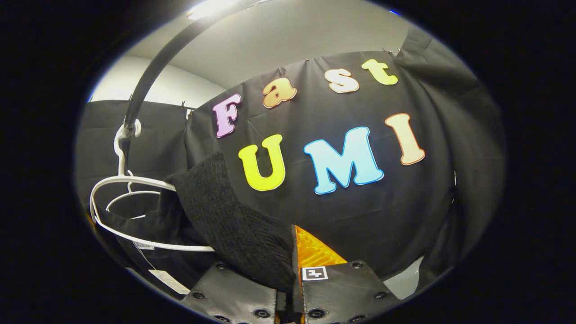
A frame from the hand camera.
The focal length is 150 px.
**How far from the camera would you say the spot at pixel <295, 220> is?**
66.8 cm

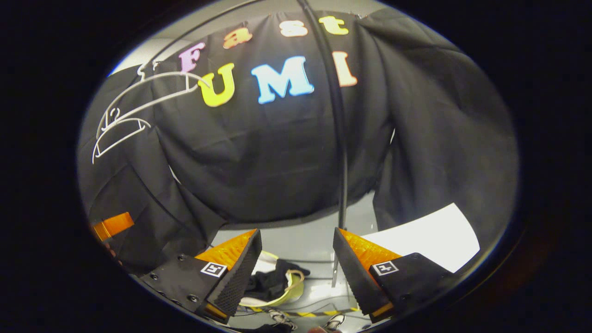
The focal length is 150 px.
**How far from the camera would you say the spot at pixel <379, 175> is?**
110.9 cm

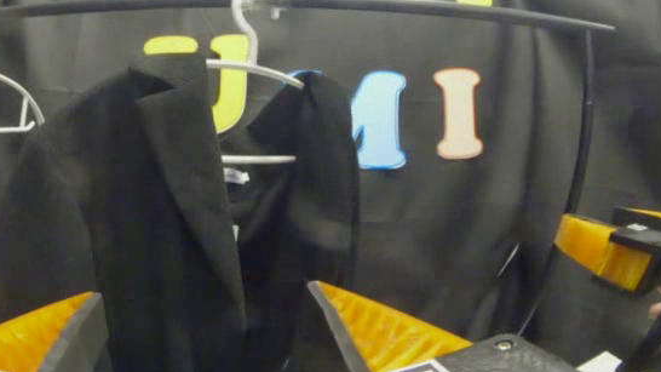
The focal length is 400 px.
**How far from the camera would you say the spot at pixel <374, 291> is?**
107.7 cm

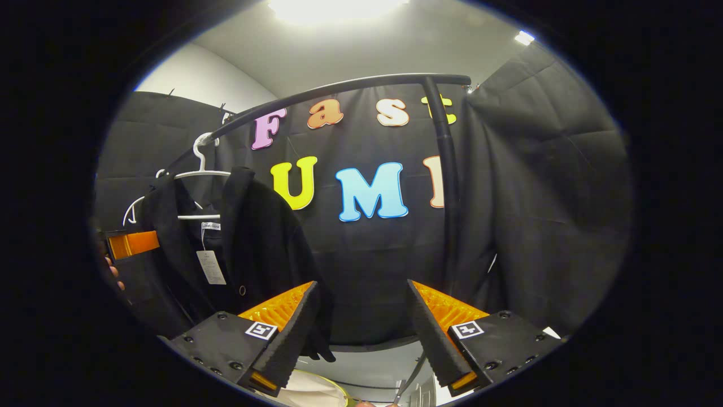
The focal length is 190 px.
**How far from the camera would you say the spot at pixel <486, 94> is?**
68.2 cm

